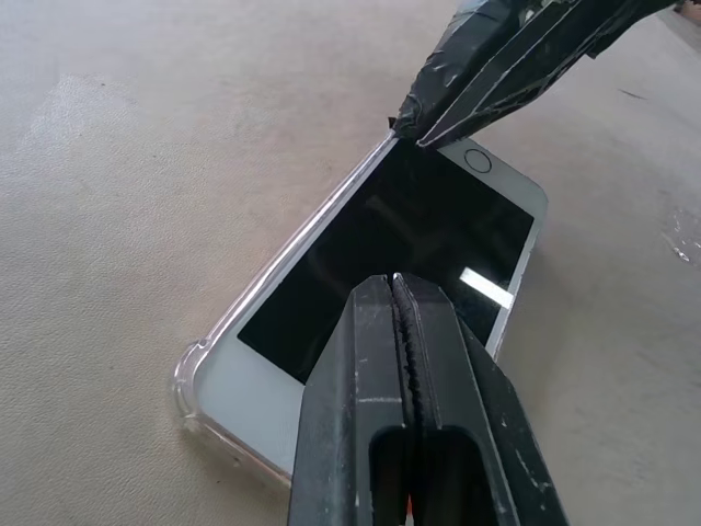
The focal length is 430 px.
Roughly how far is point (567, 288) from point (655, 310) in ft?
0.132

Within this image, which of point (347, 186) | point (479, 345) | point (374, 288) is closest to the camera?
point (479, 345)

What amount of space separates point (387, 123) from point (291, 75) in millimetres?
40

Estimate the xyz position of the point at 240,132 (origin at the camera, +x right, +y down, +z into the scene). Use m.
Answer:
(-0.035, -0.042, 0.138)

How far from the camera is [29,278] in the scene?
9.5 cm

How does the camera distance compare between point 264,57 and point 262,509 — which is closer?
point 262,509

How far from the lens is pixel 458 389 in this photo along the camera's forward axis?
0.061m

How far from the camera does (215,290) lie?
0.353 ft

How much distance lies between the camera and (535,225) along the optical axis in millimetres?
144

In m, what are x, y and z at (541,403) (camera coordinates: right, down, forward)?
(0.054, 0.040, 0.122)

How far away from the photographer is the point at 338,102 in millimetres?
160

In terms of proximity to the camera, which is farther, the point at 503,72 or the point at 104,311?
the point at 503,72

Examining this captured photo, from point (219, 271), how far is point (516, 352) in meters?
0.088

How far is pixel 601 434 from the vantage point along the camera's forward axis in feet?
0.402

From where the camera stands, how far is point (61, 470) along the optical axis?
0.080 m

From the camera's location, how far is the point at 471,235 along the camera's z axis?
0.134m

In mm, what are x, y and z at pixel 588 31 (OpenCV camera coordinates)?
(69, -68, 125)

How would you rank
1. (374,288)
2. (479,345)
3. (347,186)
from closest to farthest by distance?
(479,345) → (374,288) → (347,186)

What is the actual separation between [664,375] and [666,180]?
119 mm

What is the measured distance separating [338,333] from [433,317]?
1.7 centimetres

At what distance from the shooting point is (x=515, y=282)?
0.131 metres

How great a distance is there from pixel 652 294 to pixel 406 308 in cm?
13.6

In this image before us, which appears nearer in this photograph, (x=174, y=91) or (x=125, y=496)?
(x=125, y=496)
